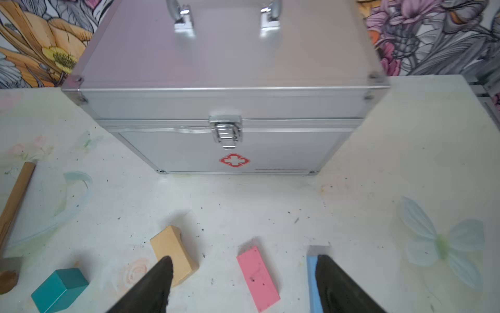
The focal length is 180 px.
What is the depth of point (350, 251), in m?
0.230
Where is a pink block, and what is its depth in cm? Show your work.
Location: (258, 279)
Edges: (246, 284), (269, 274)
Span in the image = √((269 − 246)² + (284 − 274)²) = 25 px
Actual span ≈ 2.9 cm
Depth = focal length × actual span ÷ span in the image = 180 × 2.9 ÷ 25 = 20.9 cm
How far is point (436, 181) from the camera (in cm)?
26.3
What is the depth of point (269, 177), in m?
0.273
